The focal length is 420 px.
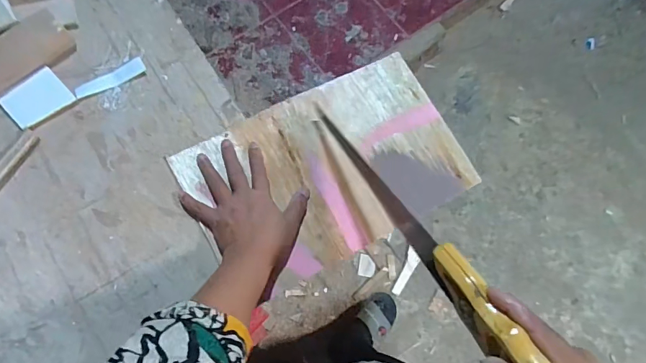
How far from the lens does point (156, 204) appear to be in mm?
513

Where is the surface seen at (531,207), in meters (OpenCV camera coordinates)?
(0.651, 0.085, 1.333)

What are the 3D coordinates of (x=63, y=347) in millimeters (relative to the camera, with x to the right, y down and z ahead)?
(-292, 186, 447)

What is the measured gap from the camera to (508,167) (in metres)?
1.37

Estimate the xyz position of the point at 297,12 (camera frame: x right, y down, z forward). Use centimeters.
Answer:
(-8.2, -51.4, 131.3)

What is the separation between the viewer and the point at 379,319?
3.758ft

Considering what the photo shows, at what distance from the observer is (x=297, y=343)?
1.19 meters

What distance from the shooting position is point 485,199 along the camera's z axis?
1322mm

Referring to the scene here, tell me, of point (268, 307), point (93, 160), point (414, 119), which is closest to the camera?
point (93, 160)

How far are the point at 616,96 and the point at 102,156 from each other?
161.0cm

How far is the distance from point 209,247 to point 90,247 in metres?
0.14

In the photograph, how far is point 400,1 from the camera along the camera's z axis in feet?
4.44

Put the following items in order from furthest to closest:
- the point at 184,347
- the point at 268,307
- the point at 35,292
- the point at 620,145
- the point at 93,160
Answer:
the point at 620,145
the point at 268,307
the point at 93,160
the point at 35,292
the point at 184,347

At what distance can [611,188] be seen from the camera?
1.39m

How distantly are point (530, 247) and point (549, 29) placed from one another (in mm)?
778

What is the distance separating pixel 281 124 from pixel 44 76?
0.31m

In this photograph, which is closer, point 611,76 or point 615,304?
point 615,304

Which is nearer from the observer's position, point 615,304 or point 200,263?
point 200,263

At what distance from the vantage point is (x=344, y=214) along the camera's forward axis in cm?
54.1

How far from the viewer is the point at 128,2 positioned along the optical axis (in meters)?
0.60

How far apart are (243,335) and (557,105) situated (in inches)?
56.51

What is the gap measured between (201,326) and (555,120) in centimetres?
144.3

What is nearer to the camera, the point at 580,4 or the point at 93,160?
the point at 93,160
